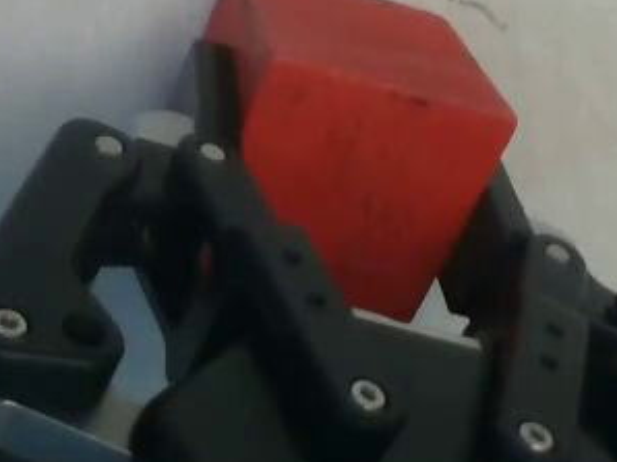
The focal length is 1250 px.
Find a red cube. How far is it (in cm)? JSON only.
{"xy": [355, 158], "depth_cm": 21.9}
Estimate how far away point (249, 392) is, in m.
0.15
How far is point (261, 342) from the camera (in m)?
0.16
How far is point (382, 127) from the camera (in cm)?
21.6
